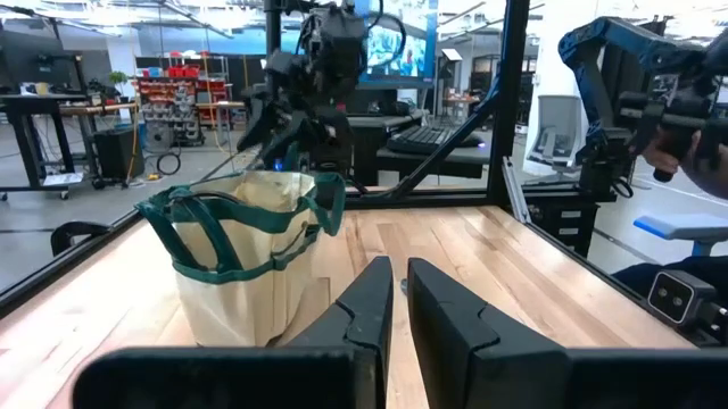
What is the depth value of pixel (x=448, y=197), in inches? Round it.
about 29 in
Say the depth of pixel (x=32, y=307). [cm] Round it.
about 40 cm
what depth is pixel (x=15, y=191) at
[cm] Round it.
about 276 cm
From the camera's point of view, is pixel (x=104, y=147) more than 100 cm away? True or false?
true
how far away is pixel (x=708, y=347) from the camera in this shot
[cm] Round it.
about 36 cm
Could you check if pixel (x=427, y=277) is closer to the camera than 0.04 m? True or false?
false
